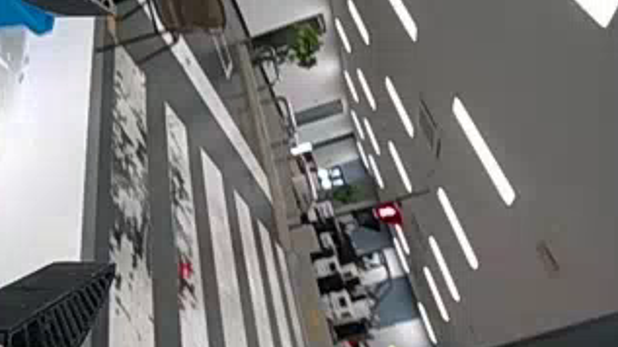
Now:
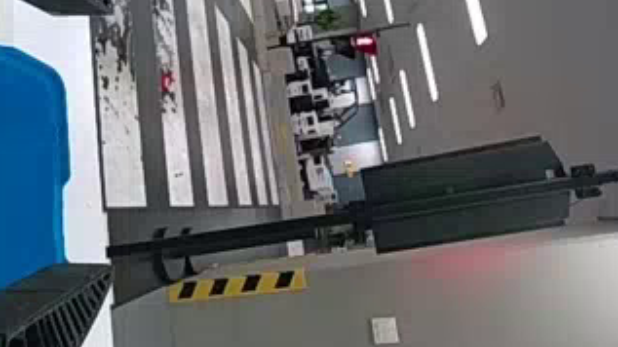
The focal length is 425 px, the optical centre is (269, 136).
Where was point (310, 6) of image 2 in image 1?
[327, 183]
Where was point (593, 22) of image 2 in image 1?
out of view
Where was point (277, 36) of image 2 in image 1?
[298, 214]
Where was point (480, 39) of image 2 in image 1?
[509, 199]
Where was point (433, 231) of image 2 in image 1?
out of view
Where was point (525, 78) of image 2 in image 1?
[572, 236]
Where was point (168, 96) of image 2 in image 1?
[187, 289]
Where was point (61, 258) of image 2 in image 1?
out of view
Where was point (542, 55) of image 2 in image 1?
[583, 209]
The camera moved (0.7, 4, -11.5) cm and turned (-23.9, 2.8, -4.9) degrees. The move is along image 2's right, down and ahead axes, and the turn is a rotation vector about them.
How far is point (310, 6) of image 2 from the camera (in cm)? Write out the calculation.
Same point in image 1: (327, 183)
Lens distortion: small
With the camera's turn undone = (327, 183) rotated by (23.9, -2.8, 4.9) degrees = (311, 6)
Shift in x = 311 - 310 = 1 px, too small to triangulate
Estimated depth ≈ 747.3 cm
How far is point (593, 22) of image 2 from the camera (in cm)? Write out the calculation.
Same point in image 1: out of view, so can't triangulate
Estimated depth ≈ 247.8 cm
